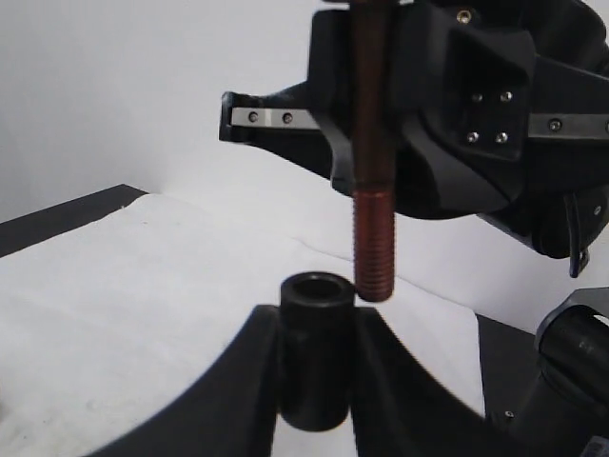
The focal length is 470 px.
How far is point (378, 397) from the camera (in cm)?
8.0
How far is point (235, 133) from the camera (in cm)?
18.0
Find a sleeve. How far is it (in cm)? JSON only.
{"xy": [314, 351], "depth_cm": 10.2}
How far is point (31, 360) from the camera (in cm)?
43.5
